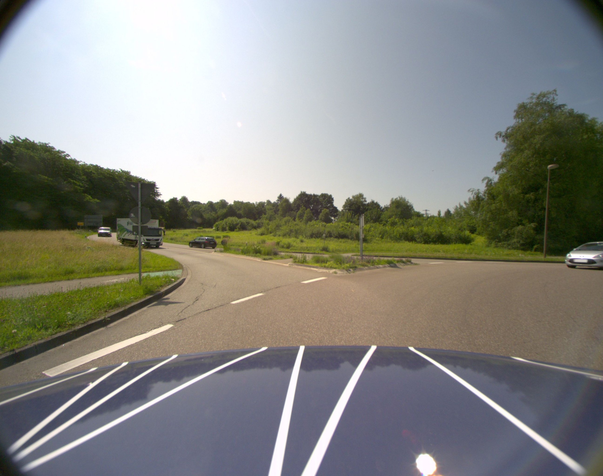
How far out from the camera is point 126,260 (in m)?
11.4

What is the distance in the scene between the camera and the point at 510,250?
79.7 feet

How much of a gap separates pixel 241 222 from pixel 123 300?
58.9 meters

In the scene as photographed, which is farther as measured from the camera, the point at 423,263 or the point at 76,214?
the point at 76,214

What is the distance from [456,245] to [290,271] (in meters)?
25.6

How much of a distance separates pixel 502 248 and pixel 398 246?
38.1 ft

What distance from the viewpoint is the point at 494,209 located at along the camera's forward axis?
27422mm

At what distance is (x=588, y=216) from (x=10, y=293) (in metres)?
48.0

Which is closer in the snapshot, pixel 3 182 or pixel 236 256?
pixel 236 256

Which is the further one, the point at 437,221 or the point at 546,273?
the point at 437,221

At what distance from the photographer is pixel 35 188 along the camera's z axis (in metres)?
50.3

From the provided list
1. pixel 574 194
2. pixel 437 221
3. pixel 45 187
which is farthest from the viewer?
pixel 45 187

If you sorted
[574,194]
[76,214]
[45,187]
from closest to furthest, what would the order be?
[574,194]
[45,187]
[76,214]

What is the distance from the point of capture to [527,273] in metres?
9.79

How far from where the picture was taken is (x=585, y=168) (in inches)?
919

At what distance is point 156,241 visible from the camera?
2564 centimetres

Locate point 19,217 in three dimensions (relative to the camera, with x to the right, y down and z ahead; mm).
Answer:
(-62620, -5127, 46769)

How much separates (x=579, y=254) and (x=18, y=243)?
43.2 metres

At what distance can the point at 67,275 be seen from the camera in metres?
9.06

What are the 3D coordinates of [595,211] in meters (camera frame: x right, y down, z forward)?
(34.65, -3.45, 25.04)

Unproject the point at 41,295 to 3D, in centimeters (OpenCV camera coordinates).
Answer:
(-847, 180, 687)

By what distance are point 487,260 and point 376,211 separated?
109ft

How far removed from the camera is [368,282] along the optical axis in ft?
26.1
